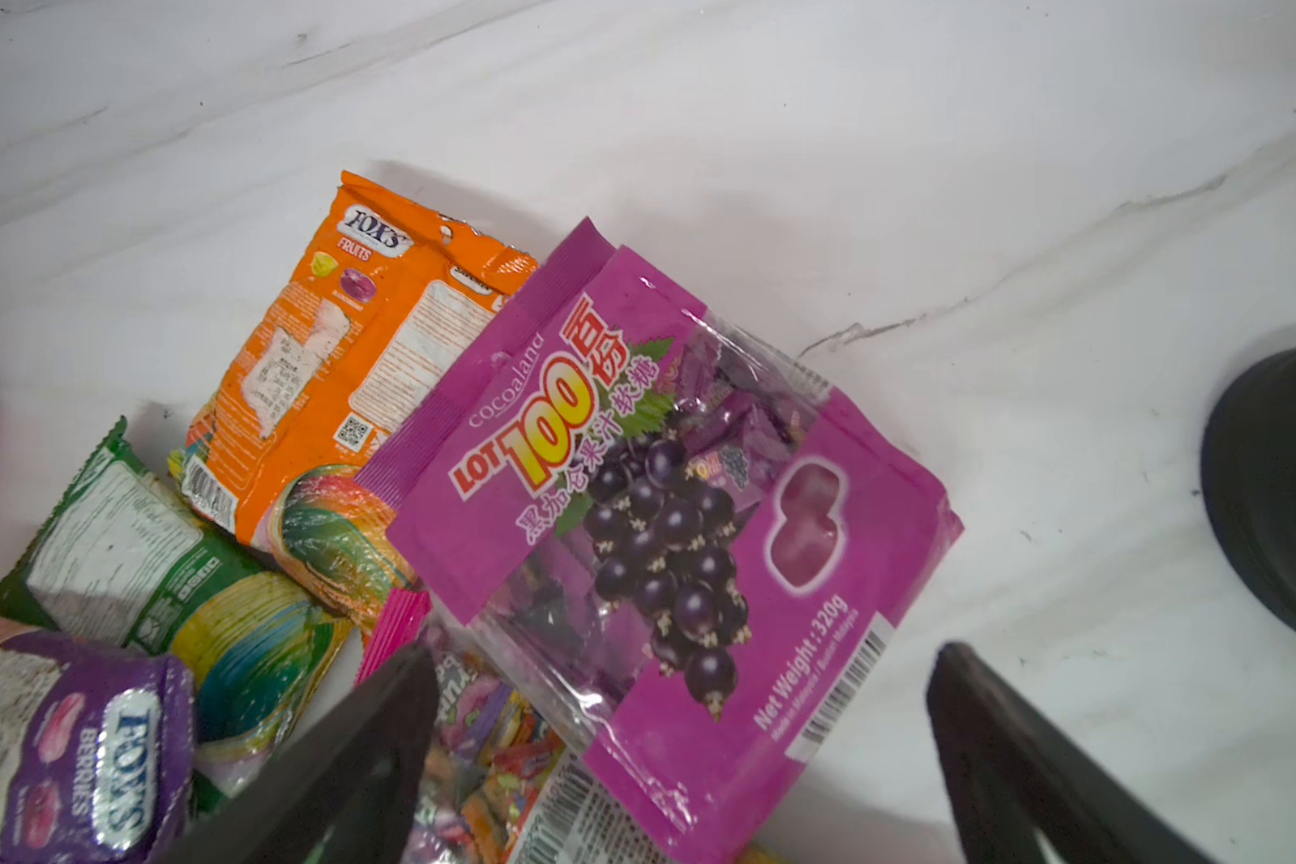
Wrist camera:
width of the magenta packet located at (678, 540), in m? Answer in JSON.
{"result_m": 0.17}
